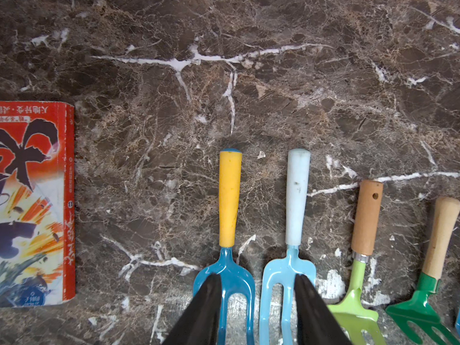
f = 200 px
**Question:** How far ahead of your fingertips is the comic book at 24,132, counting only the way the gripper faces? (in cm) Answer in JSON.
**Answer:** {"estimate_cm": 14.9}

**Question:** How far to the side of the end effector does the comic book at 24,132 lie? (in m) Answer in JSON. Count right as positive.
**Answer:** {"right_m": -0.250}

